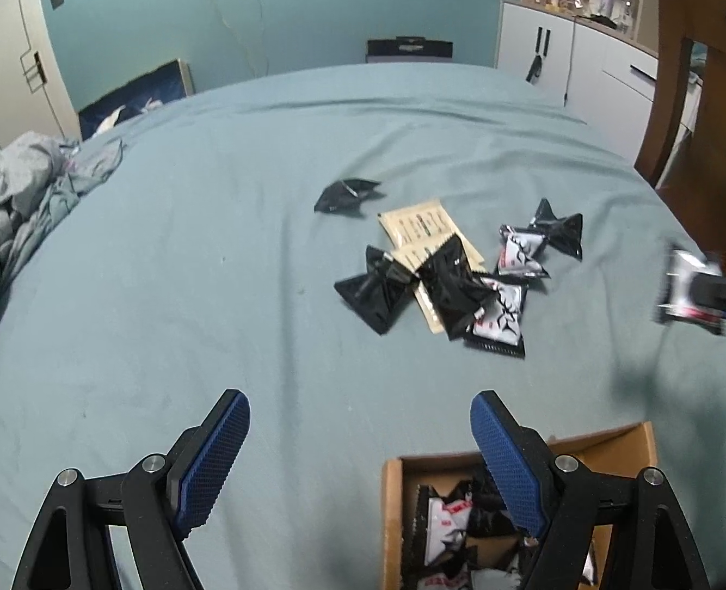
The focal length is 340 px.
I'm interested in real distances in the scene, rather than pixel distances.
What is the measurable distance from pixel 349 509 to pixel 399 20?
1857 mm

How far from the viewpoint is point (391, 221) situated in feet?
1.139

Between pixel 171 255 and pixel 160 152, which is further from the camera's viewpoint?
pixel 160 152

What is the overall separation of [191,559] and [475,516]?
20.4cm

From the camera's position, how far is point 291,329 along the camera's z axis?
0.280 metres

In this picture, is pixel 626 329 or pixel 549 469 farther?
pixel 626 329

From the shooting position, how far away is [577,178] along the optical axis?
0.415 metres

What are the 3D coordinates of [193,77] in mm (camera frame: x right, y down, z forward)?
(-863, -1122, 1294)

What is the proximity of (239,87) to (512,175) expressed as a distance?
68.5 cm

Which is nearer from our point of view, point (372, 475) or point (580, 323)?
point (372, 475)

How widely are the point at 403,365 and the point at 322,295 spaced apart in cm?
9.6

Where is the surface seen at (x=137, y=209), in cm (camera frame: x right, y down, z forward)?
(-33.4, -12.8, 40.6)

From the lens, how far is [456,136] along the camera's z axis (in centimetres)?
47.2

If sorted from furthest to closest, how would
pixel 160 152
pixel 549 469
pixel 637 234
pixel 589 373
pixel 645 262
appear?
pixel 160 152, pixel 637 234, pixel 645 262, pixel 589 373, pixel 549 469

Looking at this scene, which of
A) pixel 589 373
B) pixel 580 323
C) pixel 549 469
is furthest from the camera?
pixel 580 323

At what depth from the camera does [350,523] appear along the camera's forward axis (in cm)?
18.9

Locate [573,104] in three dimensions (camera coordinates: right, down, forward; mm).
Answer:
(887, -810, 1042)

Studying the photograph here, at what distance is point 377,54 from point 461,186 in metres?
1.368

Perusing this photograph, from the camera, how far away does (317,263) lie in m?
0.324

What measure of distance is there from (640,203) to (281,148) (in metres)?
0.578

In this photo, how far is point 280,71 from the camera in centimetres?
139.6

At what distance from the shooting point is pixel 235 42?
121.6cm

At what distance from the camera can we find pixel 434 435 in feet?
0.741
